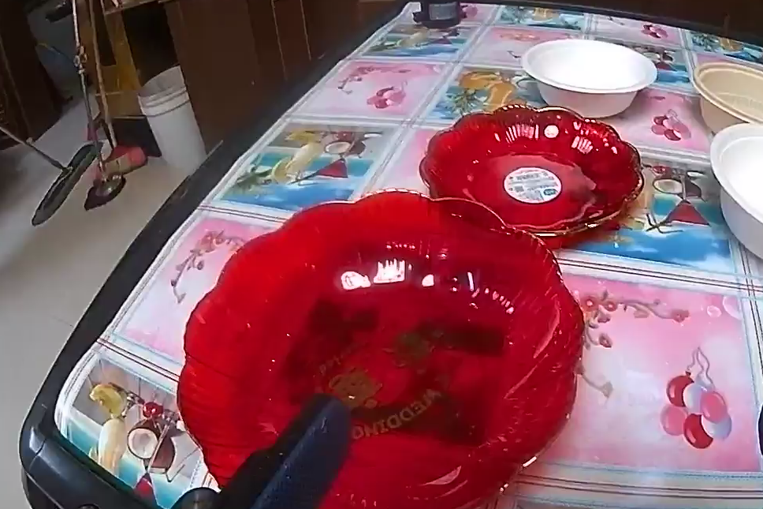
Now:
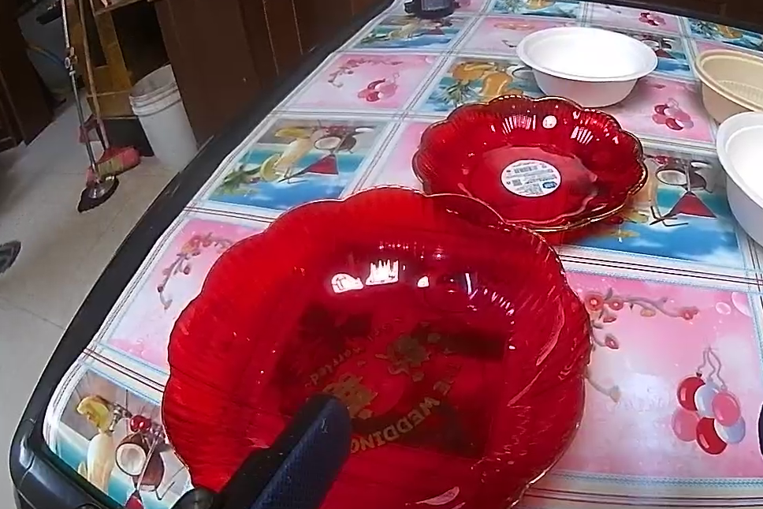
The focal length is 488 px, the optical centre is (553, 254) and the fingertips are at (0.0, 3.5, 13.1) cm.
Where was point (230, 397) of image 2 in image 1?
[242, 385]
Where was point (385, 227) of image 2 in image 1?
[393, 229]
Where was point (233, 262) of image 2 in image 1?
[246, 259]
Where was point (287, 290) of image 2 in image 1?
[298, 286]
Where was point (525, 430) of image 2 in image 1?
[520, 420]
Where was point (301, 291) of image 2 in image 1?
[311, 287]
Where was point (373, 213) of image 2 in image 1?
[381, 215]
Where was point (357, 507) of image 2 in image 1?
[361, 488]
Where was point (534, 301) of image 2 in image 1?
[532, 301]
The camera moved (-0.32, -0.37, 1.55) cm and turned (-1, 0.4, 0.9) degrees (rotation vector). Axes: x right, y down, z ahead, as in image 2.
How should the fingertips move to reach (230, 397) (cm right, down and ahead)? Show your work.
Same point in image 1: (242, 385)
Lens distortion: too large to triangulate
Depth ≈ 20.0 cm
Right of the camera ≈ -16.4 cm
Down from the camera ≈ 7.3 cm
From the fingertips = (right, down, depth) - fingertips = (-16.4, 7.3, 20.0) - (0.0, 3.5, 13.1) = (-16.4, 3.8, 6.9) cm
Between the fingers? no
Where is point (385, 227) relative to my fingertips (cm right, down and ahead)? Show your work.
Same point in image 1: (393, 229)
Lens distortion: small
With the camera's turn undone = (393, 229) rotated by (1, -0.4, -0.9) degrees = (389, 223)
Disparity in x = 389 - 385 = 4 px, too small to triangulate
Depth ≈ 27.9 cm
Right of the camera ≈ -10.0 cm
Down from the camera ≈ -1.6 cm
From the fingertips = (right, down, depth) - fingertips = (-10.0, -1.6, 27.9) - (0.0, 3.5, 13.1) = (-10.0, -5.1, 14.8) cm
Between the fingers? no
